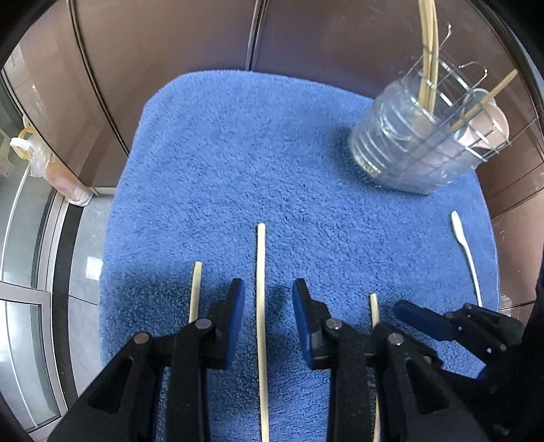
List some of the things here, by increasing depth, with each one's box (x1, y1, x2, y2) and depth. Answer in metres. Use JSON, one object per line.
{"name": "wooden chopstick", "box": [189, 261, 202, 323], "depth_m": 0.131}
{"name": "clear plastic container", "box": [348, 80, 483, 194], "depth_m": 0.134}
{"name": "wooden chopstick", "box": [256, 223, 269, 442], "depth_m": 0.144}
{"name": "blue towel", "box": [100, 71, 498, 442], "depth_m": 0.166}

